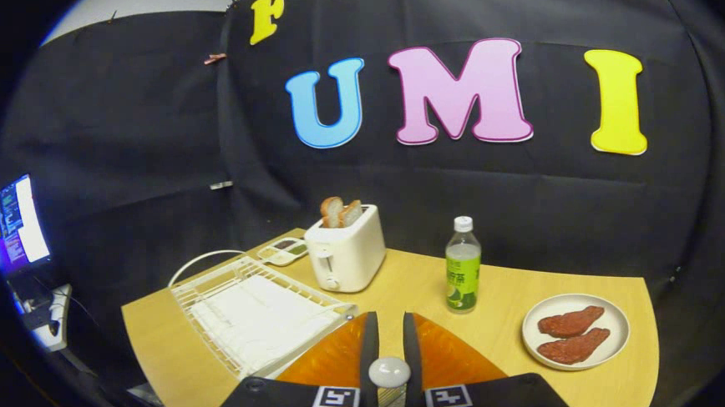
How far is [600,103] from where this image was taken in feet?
1.316

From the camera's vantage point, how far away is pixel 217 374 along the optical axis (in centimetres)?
34.3

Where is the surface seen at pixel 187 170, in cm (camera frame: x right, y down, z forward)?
(-73.0, -15.3, 95.9)

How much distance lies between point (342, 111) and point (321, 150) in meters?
0.163

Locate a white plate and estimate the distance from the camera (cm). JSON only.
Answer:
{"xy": [575, 331], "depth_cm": 29.2}

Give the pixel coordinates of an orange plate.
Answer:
(452, 356)

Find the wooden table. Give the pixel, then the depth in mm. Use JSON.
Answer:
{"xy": [504, 293], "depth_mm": 480}

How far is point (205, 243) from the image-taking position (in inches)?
41.49

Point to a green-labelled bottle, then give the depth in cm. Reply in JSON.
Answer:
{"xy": [463, 266], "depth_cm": 41.2}

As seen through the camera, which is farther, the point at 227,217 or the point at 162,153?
the point at 227,217

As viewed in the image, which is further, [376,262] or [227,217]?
[227,217]

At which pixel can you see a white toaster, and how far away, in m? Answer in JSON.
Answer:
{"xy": [347, 256], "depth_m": 0.546}

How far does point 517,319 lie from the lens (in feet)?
1.283

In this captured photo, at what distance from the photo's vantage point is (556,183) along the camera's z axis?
0.524m

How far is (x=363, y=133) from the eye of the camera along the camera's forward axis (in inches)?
29.81

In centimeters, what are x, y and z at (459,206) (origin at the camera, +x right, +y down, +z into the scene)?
(25.0, 0.9, 67.6)

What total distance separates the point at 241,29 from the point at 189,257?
3.884 ft

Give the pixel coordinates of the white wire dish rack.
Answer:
(253, 314)

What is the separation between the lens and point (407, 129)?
682 millimetres

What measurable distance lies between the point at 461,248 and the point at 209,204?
105.1cm

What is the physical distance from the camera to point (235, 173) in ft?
3.649

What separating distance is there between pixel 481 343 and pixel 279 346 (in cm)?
35.1
